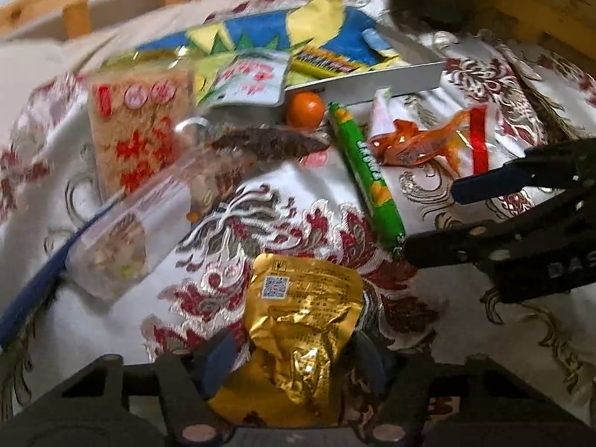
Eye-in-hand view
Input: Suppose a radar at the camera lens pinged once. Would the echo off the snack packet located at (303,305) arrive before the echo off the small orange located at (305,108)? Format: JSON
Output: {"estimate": "yes"}
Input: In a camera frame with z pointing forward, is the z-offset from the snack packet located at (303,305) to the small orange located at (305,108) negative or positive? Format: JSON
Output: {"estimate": "positive"}
